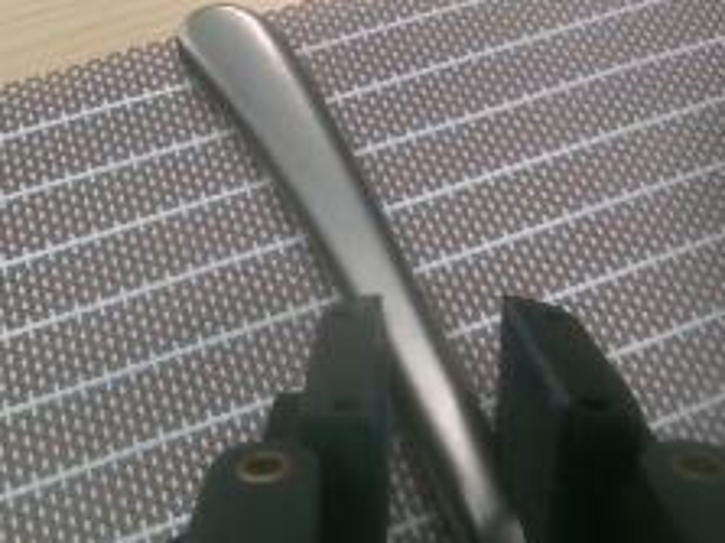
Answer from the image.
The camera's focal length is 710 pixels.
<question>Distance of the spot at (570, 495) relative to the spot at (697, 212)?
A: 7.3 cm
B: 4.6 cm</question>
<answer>A</answer>
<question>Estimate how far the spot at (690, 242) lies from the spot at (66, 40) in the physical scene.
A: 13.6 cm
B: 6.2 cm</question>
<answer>A</answer>
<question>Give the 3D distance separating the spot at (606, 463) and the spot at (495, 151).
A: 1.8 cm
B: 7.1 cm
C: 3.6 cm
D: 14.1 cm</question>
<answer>B</answer>
